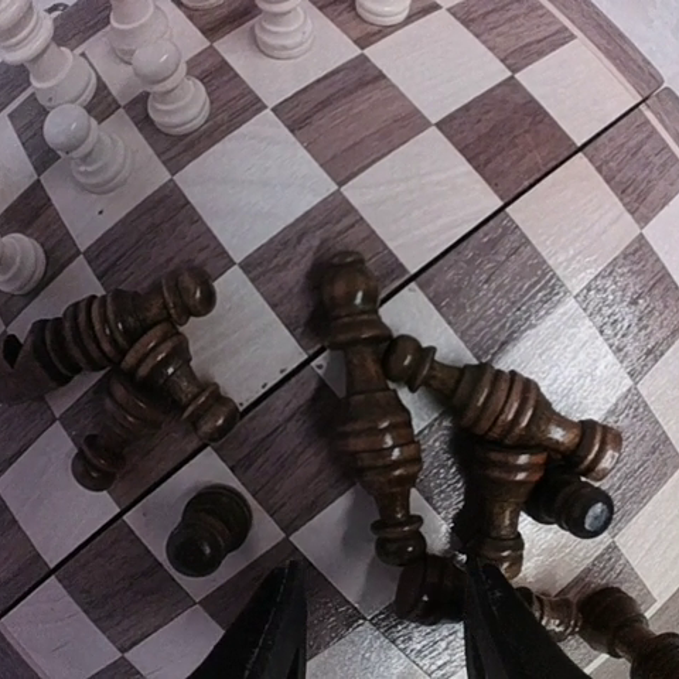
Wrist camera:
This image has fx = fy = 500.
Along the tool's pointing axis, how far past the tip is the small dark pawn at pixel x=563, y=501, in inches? Something like 0.4in.
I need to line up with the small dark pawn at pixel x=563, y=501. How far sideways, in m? 0.037m to the right, approximately.
